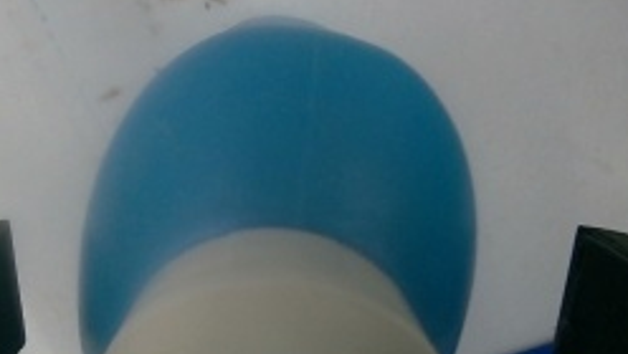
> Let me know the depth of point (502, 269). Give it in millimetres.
252 mm.
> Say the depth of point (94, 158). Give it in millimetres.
224 mm.
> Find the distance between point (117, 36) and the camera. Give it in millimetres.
212 mm.
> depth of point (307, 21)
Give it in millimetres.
218 mm.
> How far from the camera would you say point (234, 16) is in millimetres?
215 mm.
